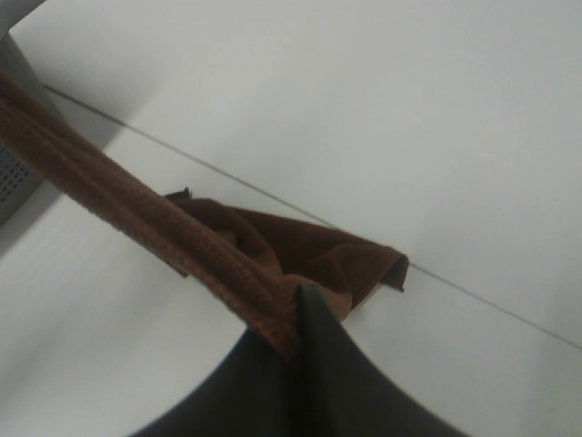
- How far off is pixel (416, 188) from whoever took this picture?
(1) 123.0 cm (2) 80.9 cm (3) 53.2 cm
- (3)
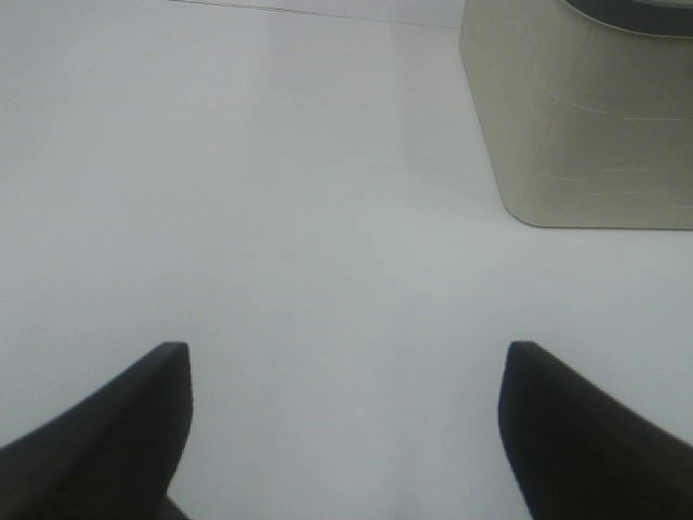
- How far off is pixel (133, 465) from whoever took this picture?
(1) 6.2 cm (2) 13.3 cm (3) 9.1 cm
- (3)
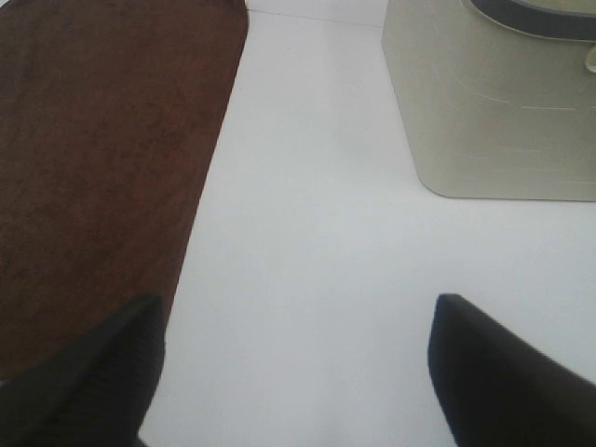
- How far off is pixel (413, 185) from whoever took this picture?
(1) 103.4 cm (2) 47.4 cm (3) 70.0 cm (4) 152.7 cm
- (2)
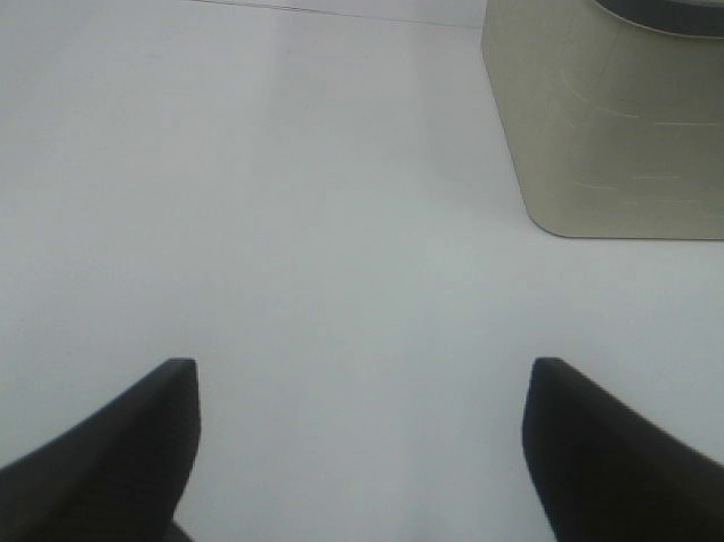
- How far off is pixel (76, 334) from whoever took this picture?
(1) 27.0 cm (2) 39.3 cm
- (2)
